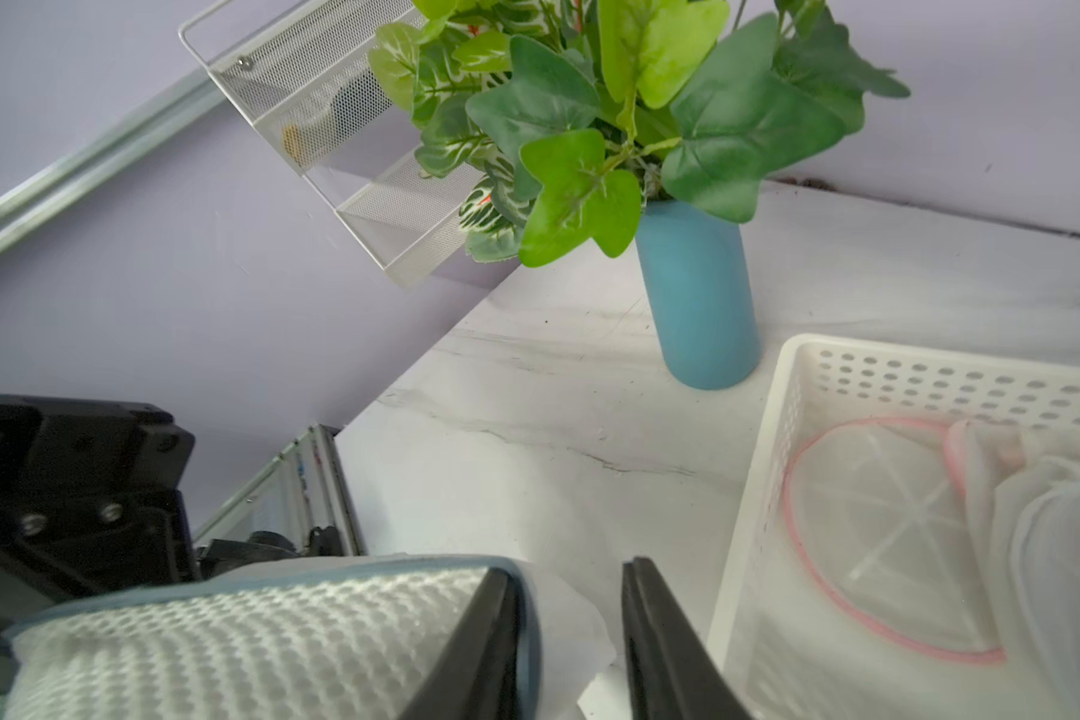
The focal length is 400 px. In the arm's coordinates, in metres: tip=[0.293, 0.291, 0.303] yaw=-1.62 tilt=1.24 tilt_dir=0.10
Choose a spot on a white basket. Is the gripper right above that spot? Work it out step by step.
White basket: at (805, 663)
Where the gripper would land: (720, 698)
Offset right in the picture ≈ 0.062 m
Offset up in the picture ≈ 0.016 m
Picture right, in the arm's axes = (cos(yaw), sin(yaw)) = (cos(-1.62), sin(-1.62)) = (-0.049, -0.999)
Picture up, in the arm's axes = (-sin(yaw), cos(yaw)) = (0.999, -0.049)
Move = offset right × picture right + offset up × picture up = 0.062 × (-0.049, -0.999) + 0.016 × (0.999, -0.049) = (0.013, -0.063) m
Goal = tip + move = (0.293, 0.291) + (0.013, -0.063) = (0.306, 0.228) m
Distance to move = √(0.013² + (-0.063)²) = 0.064 m
Lined up (within 0.02 m)? 0.064 ≥ 0.02, so no
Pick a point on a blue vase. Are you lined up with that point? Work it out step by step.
Blue vase: at (693, 263)
Where the gripper would land: (720, 698)
Offset right in the picture ≈ 0.056 m (as if seen from straight overhead; perspective puts the point's pixel left of the landing spot)
Offset up in the picture ≈ 0.233 m
Picture right, in the arm's axes = (cos(yaw), sin(yaw)) = (cos(-1.62), sin(-1.62)) = (-0.049, -0.999)
Picture up, in the arm's axes = (-sin(yaw), cos(yaw)) = (0.999, -0.049)
Move = offset right × picture right + offset up × picture up = 0.056 × (-0.049, -0.999) + 0.233 × (0.999, -0.049) = (0.230, -0.067) m
Goal = tip + move = (0.293, 0.291) + (0.230, -0.067) = (0.523, 0.224) m
Distance to move = √(0.230² + (-0.067)²) = 0.240 m
Lined up (within 0.02 m)? 0.240 ≥ 0.02, so no
